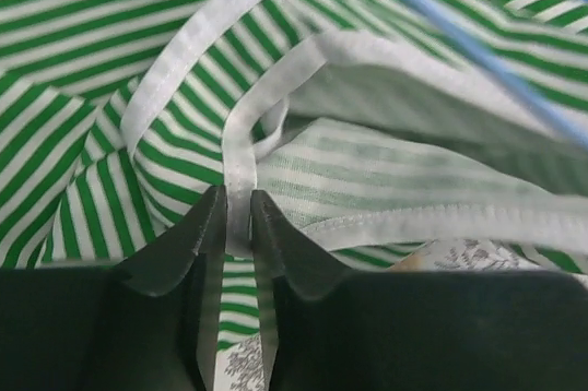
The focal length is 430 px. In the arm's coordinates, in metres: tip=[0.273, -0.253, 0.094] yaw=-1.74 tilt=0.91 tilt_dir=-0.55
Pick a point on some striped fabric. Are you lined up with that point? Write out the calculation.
Striped fabric: pixel (43, 22)
Spot straight below the gripper: (237, 198)
Offset right in the image ≈ -0.060 m
Offset up in the image ≈ 0.070 m
Image right, in the arm's axes = (cos(yaw), sin(yaw)) = (cos(-1.74), sin(-1.74)) = (-0.168, -0.986)
Image up, in the arm's axes = (-sin(yaw), cos(yaw)) = (0.986, -0.168)
Move = offset right * image right + offset up * image up = -0.060 * (-0.168, -0.986) + 0.070 * (0.986, -0.168) = (0.079, 0.047) m
Target = tip + move = (0.273, -0.253) + (0.079, 0.047) = (0.352, -0.206) m
Distance to move = sqrt(0.079^2 + 0.047^2) = 0.092 m
Lined up (within 0.02 m)? 0.092 >= 0.02, so no
